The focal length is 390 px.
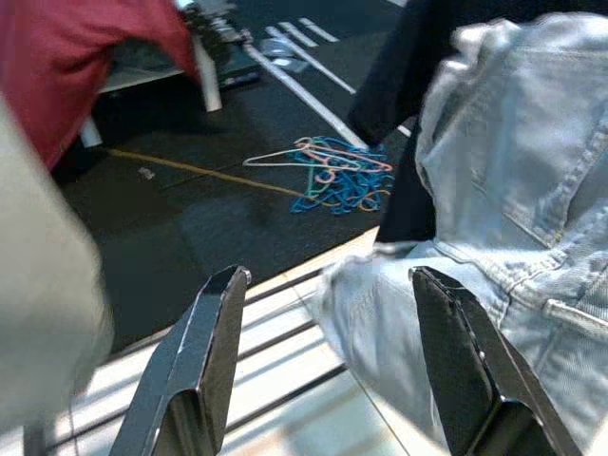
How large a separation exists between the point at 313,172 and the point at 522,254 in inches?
40.19

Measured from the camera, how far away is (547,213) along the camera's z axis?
29.8 centimetres

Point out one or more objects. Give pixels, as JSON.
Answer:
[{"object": "floor", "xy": [275, 228]}]

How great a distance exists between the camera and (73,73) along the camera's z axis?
101.4cm

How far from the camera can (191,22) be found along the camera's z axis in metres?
1.04

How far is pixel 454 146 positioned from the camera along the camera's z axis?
367 mm

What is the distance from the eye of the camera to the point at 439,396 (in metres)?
0.09

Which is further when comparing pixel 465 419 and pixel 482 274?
pixel 482 274

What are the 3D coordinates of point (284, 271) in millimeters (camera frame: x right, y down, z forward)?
(-61, 124, 1040)

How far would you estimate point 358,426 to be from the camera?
78.7 centimetres

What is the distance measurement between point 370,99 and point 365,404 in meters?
0.64

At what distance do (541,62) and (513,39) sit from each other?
29 mm

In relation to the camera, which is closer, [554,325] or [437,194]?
[554,325]

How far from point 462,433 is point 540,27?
319 mm

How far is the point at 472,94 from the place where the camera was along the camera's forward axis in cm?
33.8

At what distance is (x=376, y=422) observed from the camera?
796mm

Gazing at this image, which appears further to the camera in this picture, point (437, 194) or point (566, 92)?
point (437, 194)

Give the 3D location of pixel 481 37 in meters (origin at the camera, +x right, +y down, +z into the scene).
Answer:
(0.143, -0.154, 0.317)
